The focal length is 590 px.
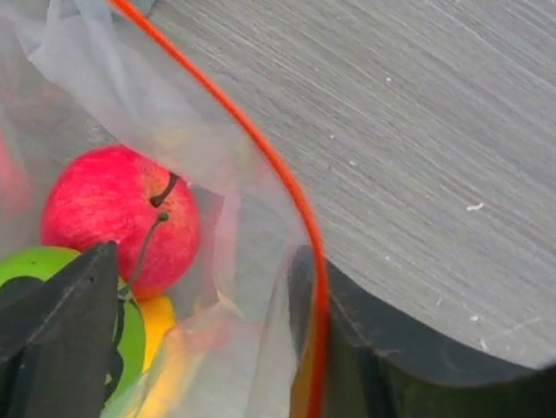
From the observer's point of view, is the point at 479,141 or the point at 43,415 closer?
the point at 43,415

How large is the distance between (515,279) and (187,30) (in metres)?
0.269

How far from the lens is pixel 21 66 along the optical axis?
335 mm

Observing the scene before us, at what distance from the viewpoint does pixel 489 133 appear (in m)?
0.412

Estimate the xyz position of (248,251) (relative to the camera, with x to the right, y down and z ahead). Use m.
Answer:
(-0.018, 0.025, 0.351)

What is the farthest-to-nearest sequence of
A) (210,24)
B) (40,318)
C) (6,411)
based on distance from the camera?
(210,24) > (40,318) > (6,411)

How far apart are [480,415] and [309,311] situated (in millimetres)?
69

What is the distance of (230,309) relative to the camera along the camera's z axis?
34.7 cm

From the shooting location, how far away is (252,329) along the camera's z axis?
1.150 feet

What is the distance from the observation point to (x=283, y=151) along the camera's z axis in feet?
1.231

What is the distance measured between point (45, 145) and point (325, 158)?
0.175 m

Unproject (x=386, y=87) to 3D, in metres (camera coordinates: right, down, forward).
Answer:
(0.072, -0.081, 0.398)

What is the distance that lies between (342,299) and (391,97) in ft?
1.025

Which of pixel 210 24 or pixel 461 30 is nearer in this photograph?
pixel 210 24

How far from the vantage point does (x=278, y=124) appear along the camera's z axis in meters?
0.377

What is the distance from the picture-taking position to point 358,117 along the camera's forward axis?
1.282 feet

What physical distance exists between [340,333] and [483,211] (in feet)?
1.106

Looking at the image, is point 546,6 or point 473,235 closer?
point 473,235

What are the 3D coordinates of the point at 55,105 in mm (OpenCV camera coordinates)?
(-134, -62, 338)

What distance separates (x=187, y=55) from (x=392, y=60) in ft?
0.456

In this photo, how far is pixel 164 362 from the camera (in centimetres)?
33.8

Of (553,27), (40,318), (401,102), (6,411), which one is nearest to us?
(6,411)

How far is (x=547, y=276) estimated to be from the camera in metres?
0.410
